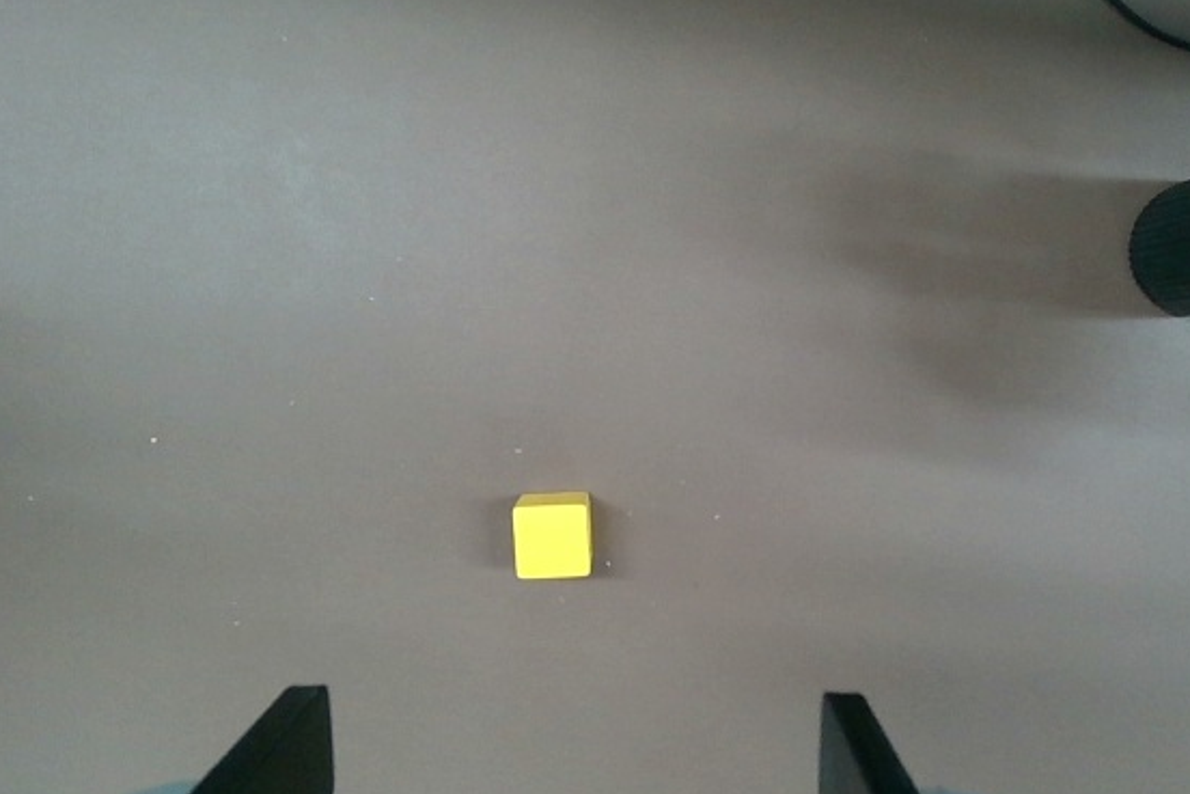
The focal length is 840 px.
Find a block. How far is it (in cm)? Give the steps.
Position in the image: (550, 536)
Endpoints: (512, 536), (593, 536)
Span in the image = 593 - 512 = 81 px
Actual span ~ 5.5 cm
Depth = focal length * actual span / span in the image = 840 * 5.5 / 81 = 57.0 cm
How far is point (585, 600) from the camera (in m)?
0.614
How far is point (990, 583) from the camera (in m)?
0.611
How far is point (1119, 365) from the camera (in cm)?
59.8
